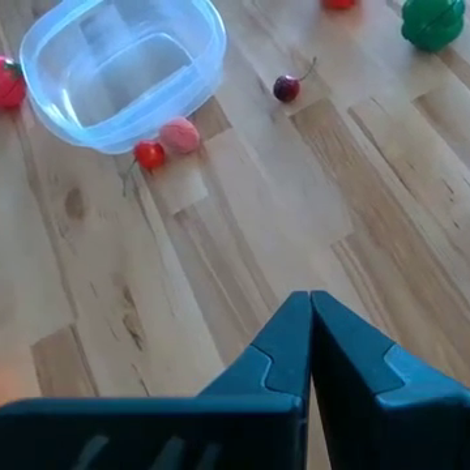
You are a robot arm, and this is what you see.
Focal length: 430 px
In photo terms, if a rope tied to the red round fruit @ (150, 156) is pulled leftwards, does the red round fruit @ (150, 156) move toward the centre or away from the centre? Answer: away from the centre
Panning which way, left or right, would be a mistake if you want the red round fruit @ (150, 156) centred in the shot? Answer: right
